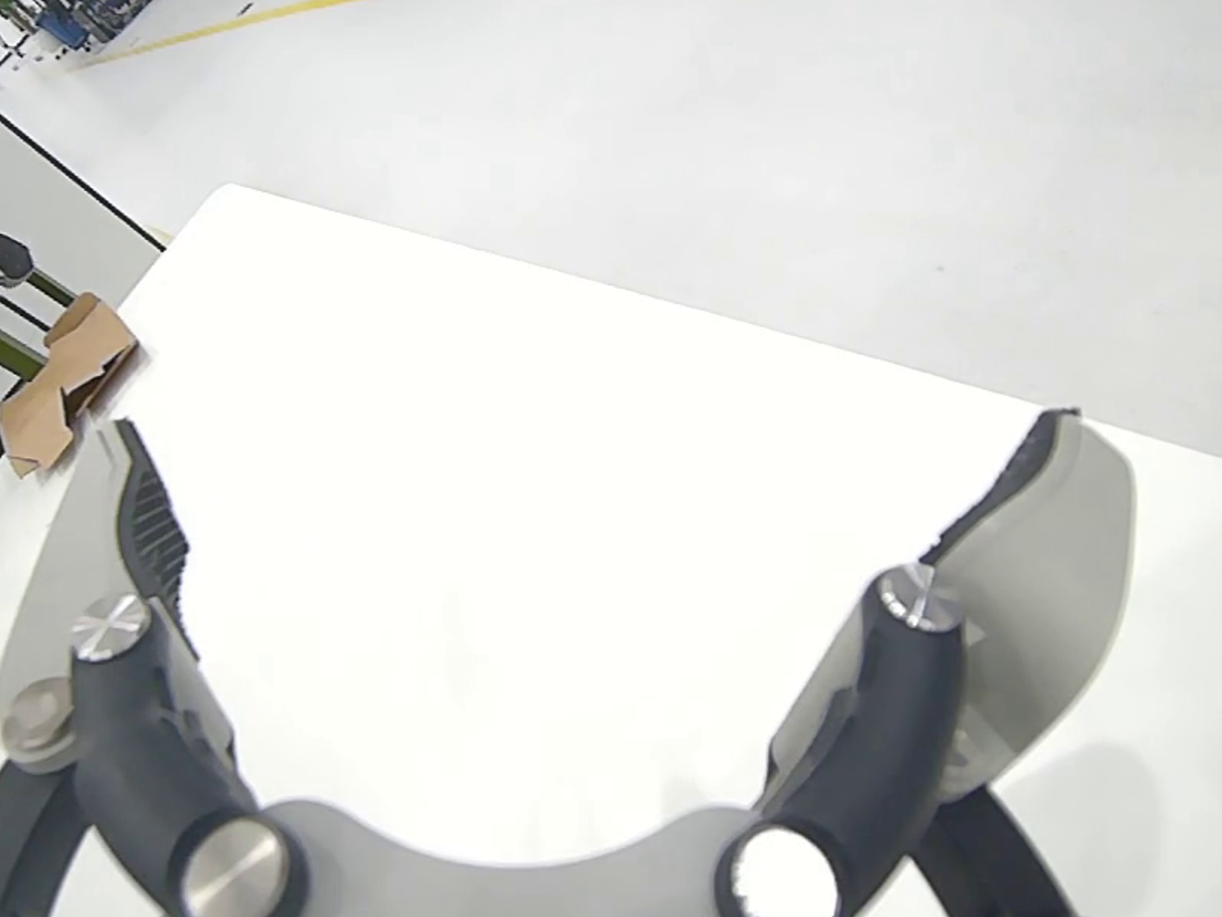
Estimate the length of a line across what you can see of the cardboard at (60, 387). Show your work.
Physical span ≈ 16.8 cm
Edge pixels: (11, 463), (112, 309)
Span in pixels = √((112 − 11)² + (463 − 309)²) = 184 px
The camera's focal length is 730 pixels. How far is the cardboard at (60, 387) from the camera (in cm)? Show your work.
Distance = focal length × physical span / span in pixels = 730 × 16.8 / 184 = 66.7 cm
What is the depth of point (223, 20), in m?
3.879
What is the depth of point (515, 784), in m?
0.272
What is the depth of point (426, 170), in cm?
190.1
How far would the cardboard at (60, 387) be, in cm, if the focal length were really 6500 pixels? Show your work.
Distance = focal length × physical span / span in pixels = 6500 × 16.8 / 184 = 593.5 cm
